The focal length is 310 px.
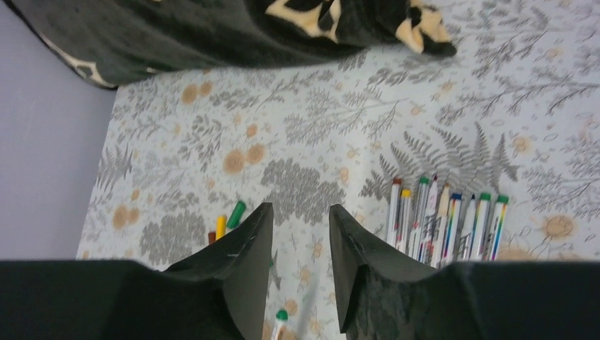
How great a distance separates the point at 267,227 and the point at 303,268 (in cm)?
26.7

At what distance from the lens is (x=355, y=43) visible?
375 mm

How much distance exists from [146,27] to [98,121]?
362 millimetres

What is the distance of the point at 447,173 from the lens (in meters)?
0.319

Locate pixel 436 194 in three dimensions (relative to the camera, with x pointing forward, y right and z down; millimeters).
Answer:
(312, 137, 21)

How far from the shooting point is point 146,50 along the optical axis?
19.04 inches

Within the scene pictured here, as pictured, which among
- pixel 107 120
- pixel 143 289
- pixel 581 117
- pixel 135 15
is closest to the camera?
pixel 143 289

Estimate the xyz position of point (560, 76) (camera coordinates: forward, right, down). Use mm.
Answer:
(290, 247, -93)

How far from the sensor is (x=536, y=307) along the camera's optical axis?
1.24 inches

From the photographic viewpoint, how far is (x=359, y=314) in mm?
71

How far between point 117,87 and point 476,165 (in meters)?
0.737

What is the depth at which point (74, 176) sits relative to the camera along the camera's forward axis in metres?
0.653

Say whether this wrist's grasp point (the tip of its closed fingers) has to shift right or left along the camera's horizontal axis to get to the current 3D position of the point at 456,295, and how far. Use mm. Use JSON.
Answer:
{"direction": "right", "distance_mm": 18}

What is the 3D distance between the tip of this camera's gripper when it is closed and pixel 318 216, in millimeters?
231

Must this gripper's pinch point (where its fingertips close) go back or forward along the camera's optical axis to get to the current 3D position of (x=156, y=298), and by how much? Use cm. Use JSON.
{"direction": "back", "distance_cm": 11.0}

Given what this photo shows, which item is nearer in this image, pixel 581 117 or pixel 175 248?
pixel 581 117

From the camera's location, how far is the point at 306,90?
42.7 cm

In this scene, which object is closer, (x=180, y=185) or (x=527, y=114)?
(x=527, y=114)

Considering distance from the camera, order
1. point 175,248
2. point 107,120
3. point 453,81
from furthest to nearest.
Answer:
1. point 107,120
2. point 175,248
3. point 453,81

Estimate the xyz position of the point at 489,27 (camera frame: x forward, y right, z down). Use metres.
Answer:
(0.329, 0.204, -0.159)

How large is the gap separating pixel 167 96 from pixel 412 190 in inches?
18.88

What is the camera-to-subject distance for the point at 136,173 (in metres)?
0.571

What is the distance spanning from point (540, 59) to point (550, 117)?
0.063 metres

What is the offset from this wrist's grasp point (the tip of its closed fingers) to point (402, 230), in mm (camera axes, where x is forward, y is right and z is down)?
(171, 105, 41)

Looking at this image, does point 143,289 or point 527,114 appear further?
point 527,114

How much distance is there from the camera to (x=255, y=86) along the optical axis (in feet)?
1.559

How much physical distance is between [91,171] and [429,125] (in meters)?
0.706
